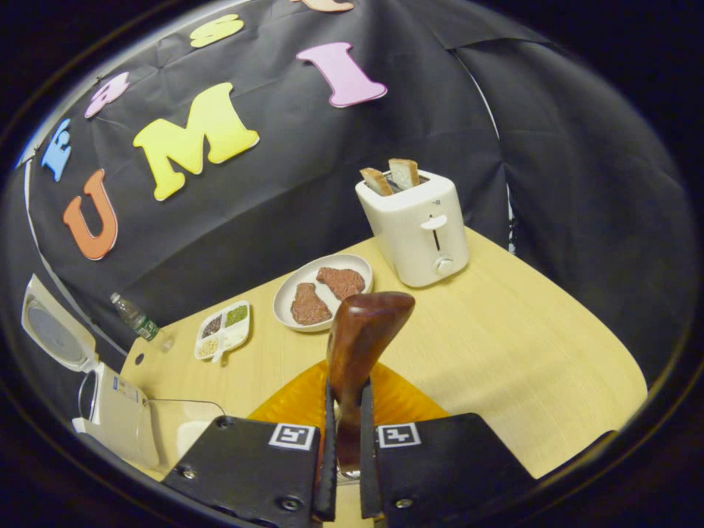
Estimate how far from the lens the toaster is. Around 31.2 centimeters.
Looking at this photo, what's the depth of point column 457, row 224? Its depth is about 32.1 centimeters.
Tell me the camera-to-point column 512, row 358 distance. 21.0 centimeters or so.
